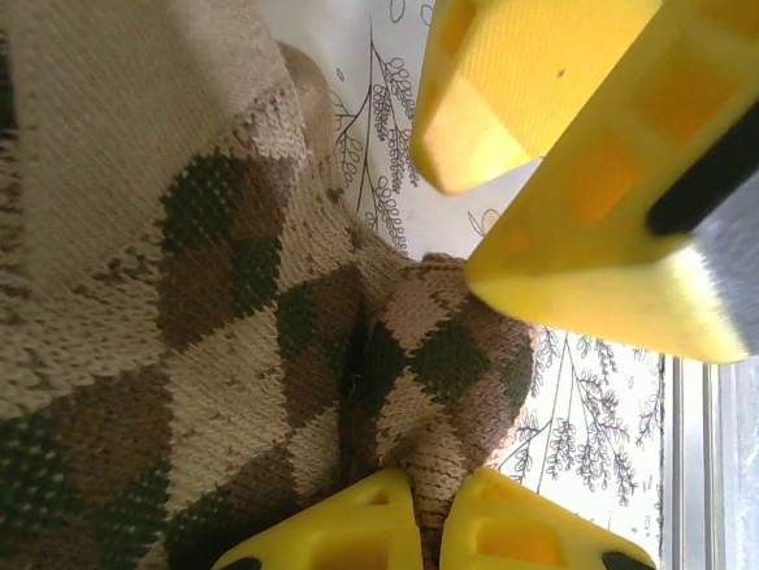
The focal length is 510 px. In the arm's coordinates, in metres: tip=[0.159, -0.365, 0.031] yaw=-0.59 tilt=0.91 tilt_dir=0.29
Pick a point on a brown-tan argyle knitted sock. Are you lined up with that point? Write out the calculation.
Brown-tan argyle knitted sock: at (224, 352)
Spot straight below the gripper: (369, 487)
Error right in the picture ≈ -0.040 m
Error up in the picture ≈ 0.025 m
Picture right, in the arm's axes = (cos(yaw), sin(yaw)) = (cos(-0.59), sin(-0.59)) = (0.831, -0.556)
Picture up, in the arm's axes = (-sin(yaw), cos(yaw)) = (0.556, 0.831)
Move = error right × picture right + error up × picture up = -0.040 × (0.831, -0.556) + 0.025 × (0.556, 0.831) = (-0.019, 0.043) m
Target = tip + move = (0.159, -0.365) + (-0.019, 0.043) = (0.140, -0.322) m
Distance to move = √((-0.019)² + 0.043²) = 0.047 m
Lined up (within 0.02 m)? 0.047 ≥ 0.02, so no
